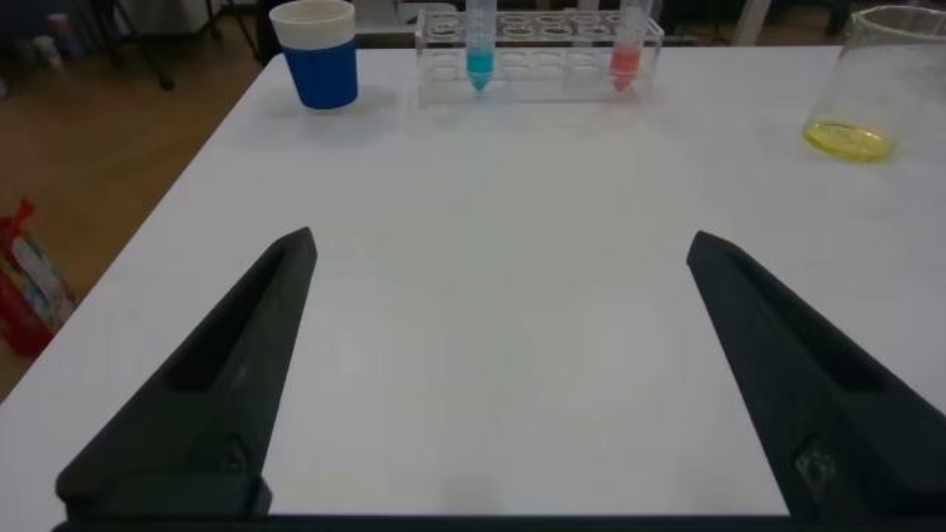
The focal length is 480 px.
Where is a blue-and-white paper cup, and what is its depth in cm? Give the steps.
Pixel: (317, 74)
Opposite edges: (284, 56), (355, 53)
Size in the image = sqrt((355 - 284)^2 + (56 - 53)^2) = 71 px
True size: about 6.5 cm
Distance from the camera = focal length * true size / size in the image = 480 * 6.5 / 71 = 43.9 cm
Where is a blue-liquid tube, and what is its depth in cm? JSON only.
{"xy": [478, 50], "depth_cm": 46.8}
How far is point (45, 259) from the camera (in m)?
1.110
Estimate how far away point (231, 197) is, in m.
0.378
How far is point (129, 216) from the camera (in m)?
1.549
